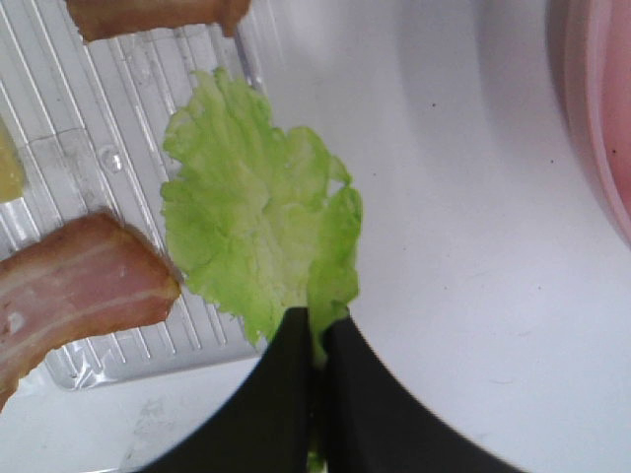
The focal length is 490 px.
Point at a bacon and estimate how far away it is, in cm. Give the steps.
Location: (93, 280)
Edges: (34, 245), (84, 337)
Apparent size = √((84 - 34)² + (337 - 245)²) = 105 px
Real size ≈ 4.2 cm
Distance from the camera = focal length · real size / apparent size = 490 · 4.2 / 105 = 19.6 cm
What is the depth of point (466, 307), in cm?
19.7
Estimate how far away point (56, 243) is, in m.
0.183
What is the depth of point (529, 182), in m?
0.178
